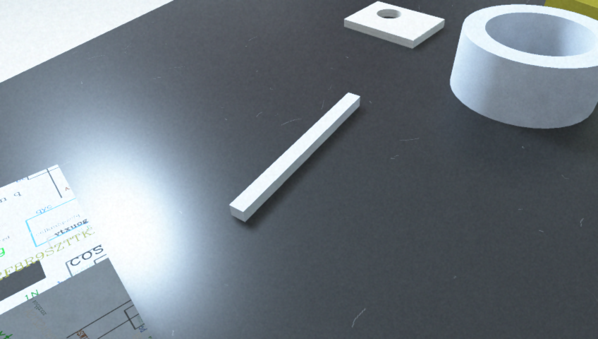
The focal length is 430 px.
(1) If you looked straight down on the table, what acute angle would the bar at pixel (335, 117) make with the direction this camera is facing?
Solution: 35°
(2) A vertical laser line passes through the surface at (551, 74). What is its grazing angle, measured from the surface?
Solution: 0°
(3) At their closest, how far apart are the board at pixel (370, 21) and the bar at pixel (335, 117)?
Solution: 11 cm
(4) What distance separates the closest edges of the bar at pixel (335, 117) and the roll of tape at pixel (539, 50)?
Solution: 8 cm
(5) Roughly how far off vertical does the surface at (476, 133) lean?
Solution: 90°
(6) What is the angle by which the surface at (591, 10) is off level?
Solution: 89°
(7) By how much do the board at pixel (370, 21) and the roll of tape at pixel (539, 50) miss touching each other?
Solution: 5 cm
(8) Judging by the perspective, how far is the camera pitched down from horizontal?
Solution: 42°
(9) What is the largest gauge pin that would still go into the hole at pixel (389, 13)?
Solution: 3 cm
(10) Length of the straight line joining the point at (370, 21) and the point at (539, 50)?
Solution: 16 cm
